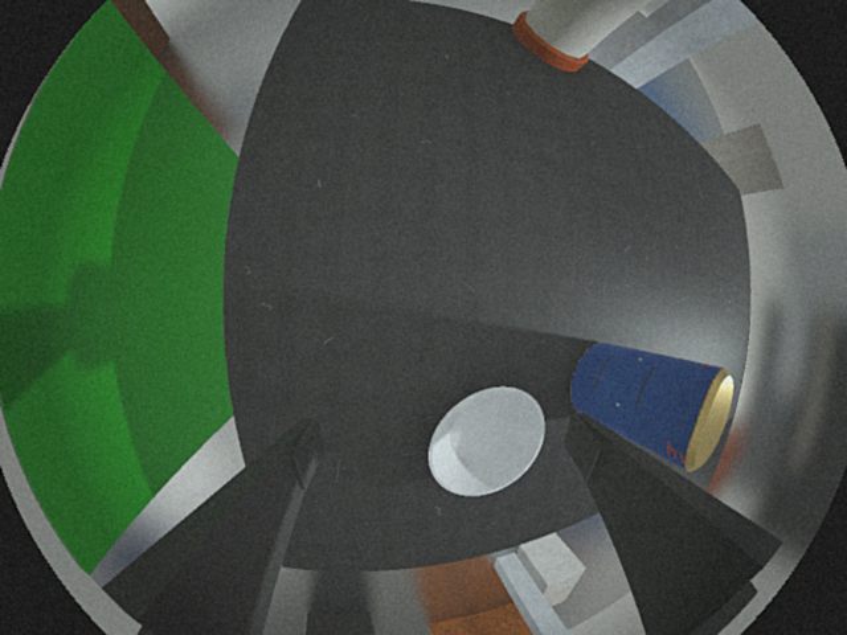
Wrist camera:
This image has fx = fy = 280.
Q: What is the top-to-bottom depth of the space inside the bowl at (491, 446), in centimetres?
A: 2.0
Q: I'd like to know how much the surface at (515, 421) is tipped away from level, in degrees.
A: 46
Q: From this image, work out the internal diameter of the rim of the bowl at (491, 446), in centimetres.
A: 8.0
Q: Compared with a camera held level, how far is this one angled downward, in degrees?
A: 78
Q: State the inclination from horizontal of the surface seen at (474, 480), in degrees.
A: 50
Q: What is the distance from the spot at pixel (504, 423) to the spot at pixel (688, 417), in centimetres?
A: 12.9
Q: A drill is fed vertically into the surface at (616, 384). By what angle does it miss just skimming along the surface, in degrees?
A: 0
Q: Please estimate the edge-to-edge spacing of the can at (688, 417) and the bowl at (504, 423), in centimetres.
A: 4.0
